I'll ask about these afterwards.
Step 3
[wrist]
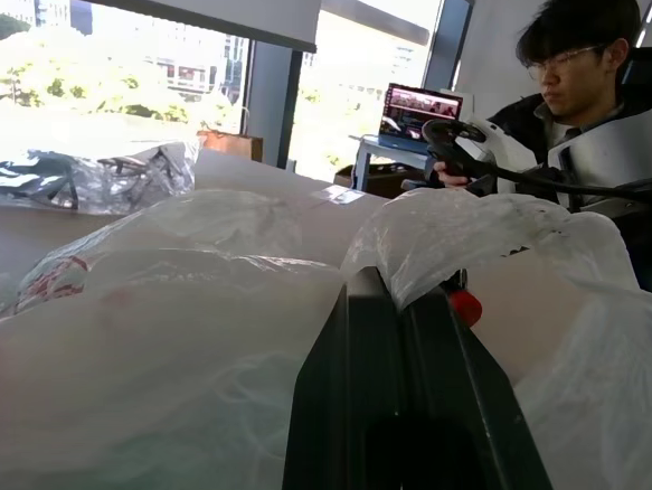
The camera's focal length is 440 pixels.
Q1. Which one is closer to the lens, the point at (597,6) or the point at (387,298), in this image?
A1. point at (387,298)

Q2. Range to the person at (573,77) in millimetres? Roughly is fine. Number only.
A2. 871

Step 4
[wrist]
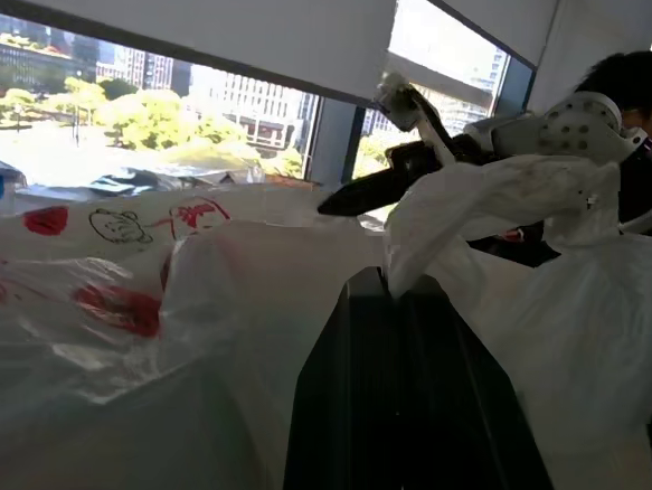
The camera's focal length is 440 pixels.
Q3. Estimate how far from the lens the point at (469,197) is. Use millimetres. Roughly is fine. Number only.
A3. 90

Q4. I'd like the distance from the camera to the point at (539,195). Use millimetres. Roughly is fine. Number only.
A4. 97

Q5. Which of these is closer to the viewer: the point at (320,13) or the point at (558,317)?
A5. point at (558,317)

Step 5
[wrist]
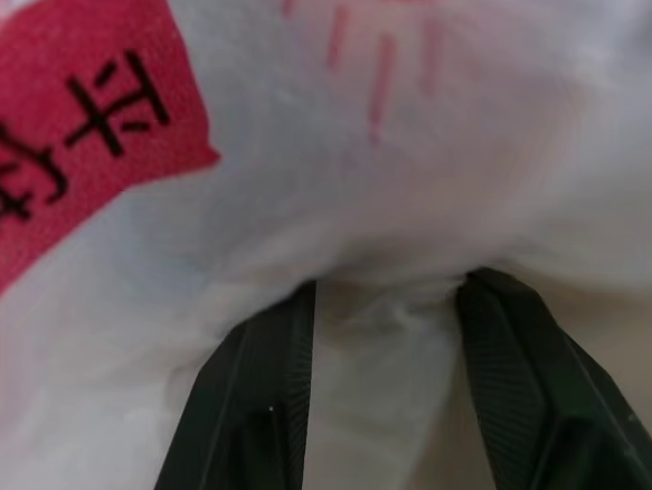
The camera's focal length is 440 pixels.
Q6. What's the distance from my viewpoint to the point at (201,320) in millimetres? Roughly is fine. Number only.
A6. 76

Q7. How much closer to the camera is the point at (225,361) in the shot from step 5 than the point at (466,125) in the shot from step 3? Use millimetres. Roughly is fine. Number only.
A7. 219

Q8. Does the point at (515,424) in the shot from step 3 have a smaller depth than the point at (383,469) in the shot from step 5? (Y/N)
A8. Y

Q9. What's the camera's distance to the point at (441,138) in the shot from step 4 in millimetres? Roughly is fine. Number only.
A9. 276

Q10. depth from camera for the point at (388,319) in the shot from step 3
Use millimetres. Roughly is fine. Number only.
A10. 71

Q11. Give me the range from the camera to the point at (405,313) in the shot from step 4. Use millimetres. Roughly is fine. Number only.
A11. 75

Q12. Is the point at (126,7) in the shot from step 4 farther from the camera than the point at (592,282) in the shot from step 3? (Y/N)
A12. Y

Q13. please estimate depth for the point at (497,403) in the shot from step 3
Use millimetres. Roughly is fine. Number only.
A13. 59

